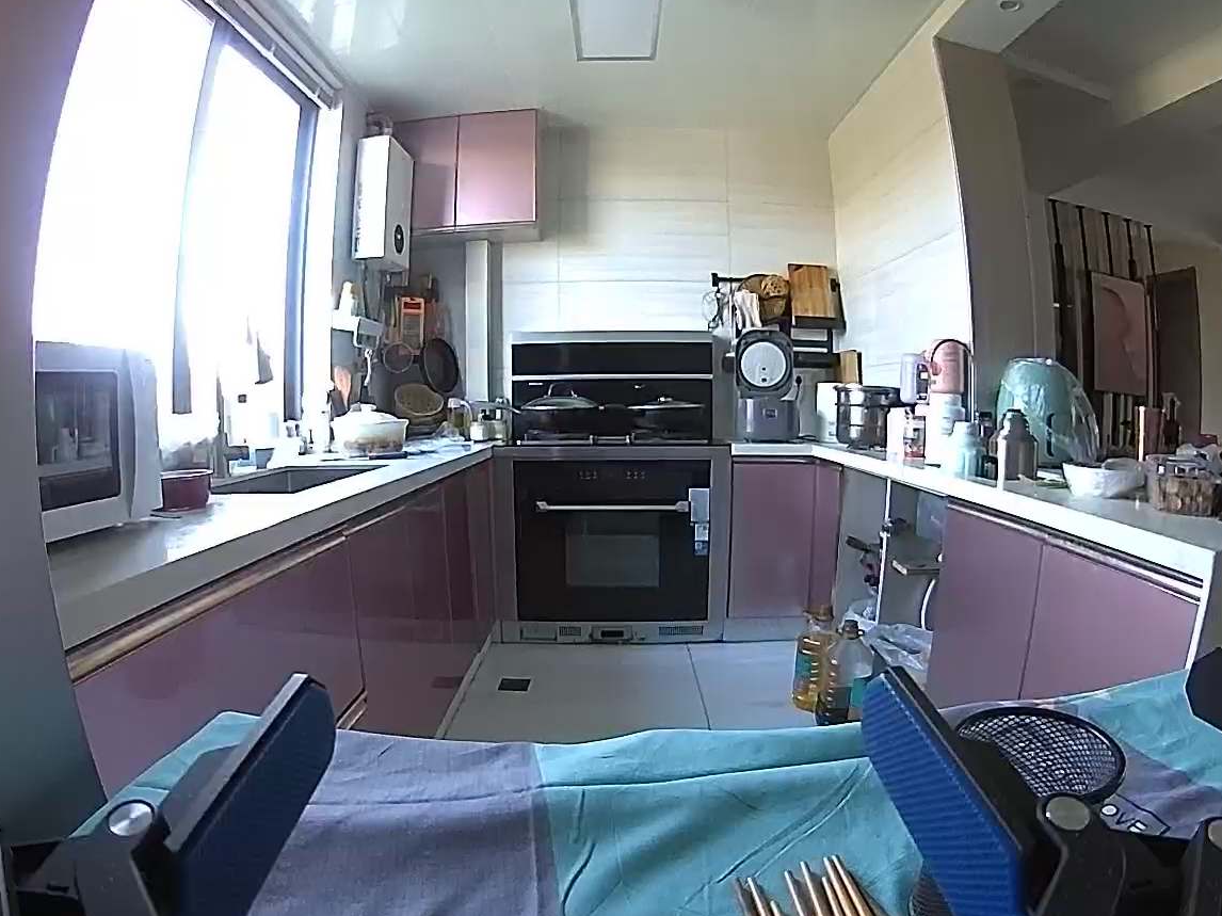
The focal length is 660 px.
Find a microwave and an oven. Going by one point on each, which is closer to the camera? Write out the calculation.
Microwave: at (95, 397), depth ≈ 65.2 cm
Oven: at (610, 546), depth ≈ 248.8 cm
Comparison: 65.2 < 248.8
Answer: microwave
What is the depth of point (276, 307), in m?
2.07
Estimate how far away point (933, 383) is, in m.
1.79
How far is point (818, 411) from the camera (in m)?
2.61
